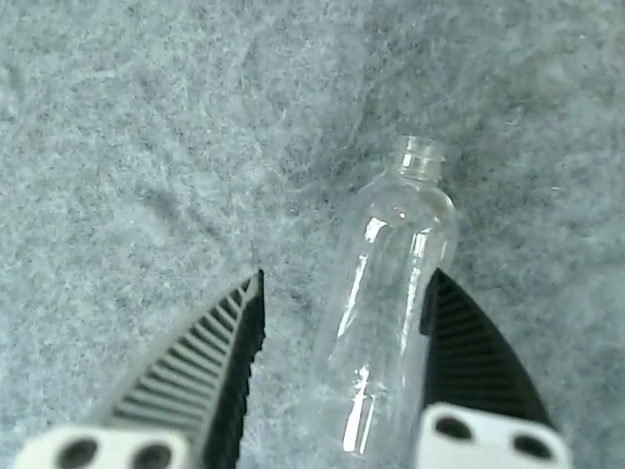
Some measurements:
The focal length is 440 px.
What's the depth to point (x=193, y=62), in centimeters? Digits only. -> 17.4
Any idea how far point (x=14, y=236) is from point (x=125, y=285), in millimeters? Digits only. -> 52
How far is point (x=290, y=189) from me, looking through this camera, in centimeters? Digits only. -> 17.3
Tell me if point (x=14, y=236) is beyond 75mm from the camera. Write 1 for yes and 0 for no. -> 1
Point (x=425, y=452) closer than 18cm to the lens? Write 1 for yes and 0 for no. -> 1
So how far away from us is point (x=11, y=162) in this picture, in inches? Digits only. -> 7.2
